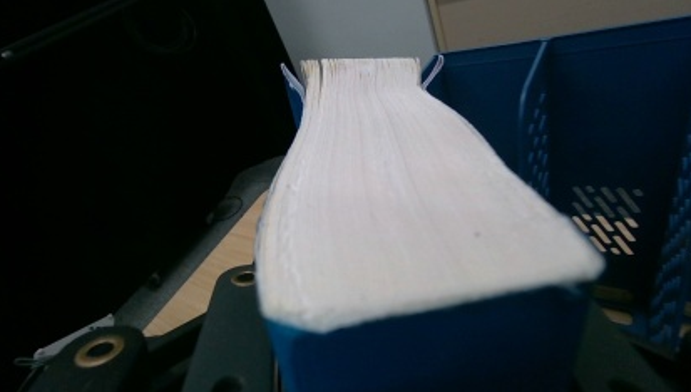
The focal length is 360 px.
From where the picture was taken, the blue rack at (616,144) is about 27.7 centimeters away.
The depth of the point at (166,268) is 164.1 centimeters.
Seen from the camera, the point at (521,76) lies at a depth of 27.8 centimeters.
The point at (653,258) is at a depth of 32.8 centimeters.
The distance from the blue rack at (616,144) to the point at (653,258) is 12.9 centimeters.
